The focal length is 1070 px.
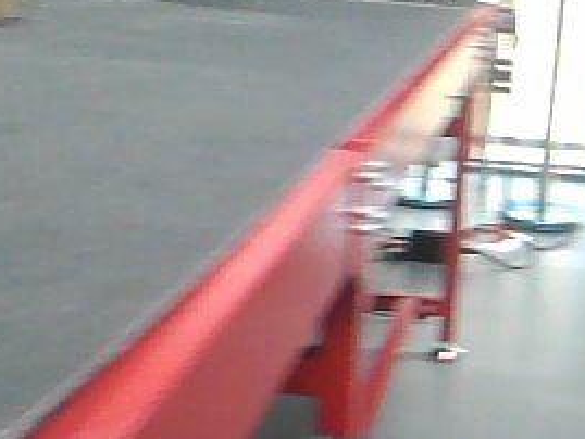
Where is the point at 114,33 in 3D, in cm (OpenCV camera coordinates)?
(-26.1, -27.6, 165.4)

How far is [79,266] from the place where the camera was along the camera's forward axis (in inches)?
23.40

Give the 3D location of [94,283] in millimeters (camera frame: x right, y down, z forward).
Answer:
(-101, 33, 566)

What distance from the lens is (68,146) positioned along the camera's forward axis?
2.939ft

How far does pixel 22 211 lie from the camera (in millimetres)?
707

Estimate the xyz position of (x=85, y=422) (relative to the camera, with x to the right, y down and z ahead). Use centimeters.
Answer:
(-8.0, 7.9, 42.5)

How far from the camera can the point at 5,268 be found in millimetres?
591

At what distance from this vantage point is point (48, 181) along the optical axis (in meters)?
0.79

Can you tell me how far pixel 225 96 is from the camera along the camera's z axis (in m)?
1.00

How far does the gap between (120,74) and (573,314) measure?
200.8cm

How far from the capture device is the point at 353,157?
3.201 ft

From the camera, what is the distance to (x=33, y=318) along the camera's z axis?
20.41 inches

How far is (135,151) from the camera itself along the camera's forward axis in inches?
35.28
